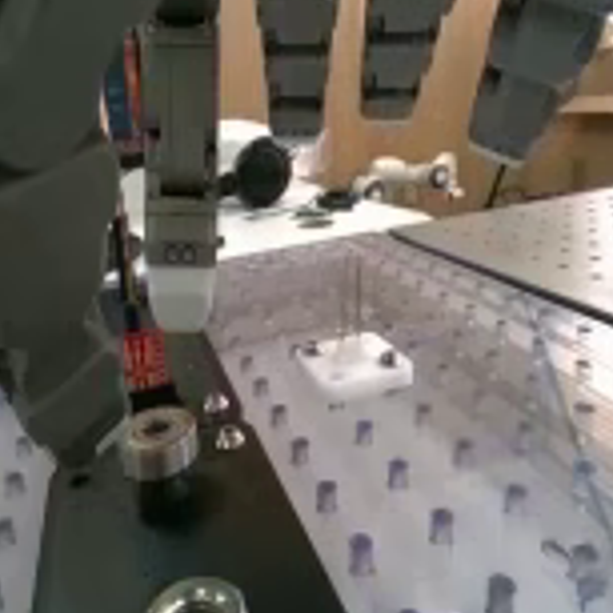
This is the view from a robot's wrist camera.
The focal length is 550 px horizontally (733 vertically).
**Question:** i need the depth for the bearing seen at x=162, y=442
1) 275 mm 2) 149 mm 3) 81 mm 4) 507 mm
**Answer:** 2

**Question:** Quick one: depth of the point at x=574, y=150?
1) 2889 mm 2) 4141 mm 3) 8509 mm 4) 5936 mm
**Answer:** 1

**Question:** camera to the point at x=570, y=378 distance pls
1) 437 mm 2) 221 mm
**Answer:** 2

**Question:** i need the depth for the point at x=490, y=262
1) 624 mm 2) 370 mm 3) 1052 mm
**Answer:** 2

